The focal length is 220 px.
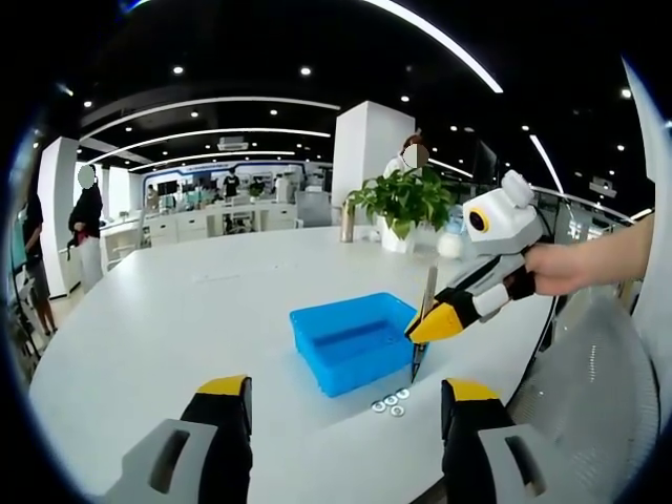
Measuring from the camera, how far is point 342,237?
36.66 inches

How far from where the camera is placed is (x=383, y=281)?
0.547m

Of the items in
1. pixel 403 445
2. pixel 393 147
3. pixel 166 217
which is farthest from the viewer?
pixel 393 147

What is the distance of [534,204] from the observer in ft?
0.524

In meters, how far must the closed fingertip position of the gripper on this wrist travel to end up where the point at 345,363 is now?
0.097

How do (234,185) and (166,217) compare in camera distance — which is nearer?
(166,217)

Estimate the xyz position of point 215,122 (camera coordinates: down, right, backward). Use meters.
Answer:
(-2.902, -2.574, -2.922)

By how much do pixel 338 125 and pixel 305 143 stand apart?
1.580m

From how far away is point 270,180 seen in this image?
4472 mm

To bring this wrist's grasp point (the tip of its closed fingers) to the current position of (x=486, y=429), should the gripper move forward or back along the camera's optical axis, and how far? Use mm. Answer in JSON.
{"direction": "back", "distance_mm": 63}

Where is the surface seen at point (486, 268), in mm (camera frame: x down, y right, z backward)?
(-6, 148, -208)

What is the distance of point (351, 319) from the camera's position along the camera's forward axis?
13.28 inches

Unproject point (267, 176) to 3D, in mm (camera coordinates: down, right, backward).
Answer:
(-2188, -1873, -4437)

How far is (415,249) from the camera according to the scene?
2.923ft

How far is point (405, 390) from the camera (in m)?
0.236

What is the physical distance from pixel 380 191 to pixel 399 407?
68.7 cm

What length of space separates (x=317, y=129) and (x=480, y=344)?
4932mm

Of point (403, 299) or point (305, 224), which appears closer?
point (403, 299)

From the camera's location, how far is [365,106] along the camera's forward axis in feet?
8.093

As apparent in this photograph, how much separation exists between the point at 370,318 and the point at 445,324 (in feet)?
0.599

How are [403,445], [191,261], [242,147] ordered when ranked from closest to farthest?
[403,445]
[191,261]
[242,147]

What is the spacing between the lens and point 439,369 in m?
0.269

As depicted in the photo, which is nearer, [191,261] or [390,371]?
[390,371]

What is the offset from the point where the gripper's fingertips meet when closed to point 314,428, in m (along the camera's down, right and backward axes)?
(0.098, -0.039, -0.066)

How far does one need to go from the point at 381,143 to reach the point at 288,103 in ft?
5.829

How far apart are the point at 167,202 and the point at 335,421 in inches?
207.18

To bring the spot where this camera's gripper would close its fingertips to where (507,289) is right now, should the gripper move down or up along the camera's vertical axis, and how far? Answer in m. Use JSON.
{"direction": "up", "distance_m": 0.044}
